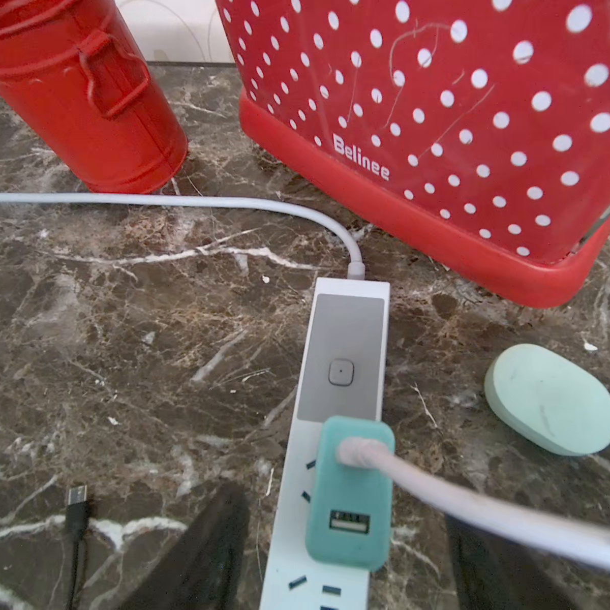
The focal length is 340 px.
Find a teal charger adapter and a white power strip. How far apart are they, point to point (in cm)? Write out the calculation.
Teal charger adapter: pixel (348, 524), depth ≈ 10.9 cm
White power strip: pixel (304, 583), depth ≈ 13.9 cm
Offset across the image ≈ 4.5 cm
Depth offset = 13.9 - 10.9 = 3.0 cm
Straight-line distance = √(offset across the image² + depth offset²) = √(4.5² + 3.0²) = 5.4 cm
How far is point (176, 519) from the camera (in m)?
0.18
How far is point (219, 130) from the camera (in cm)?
30.7
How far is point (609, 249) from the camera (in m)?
0.23
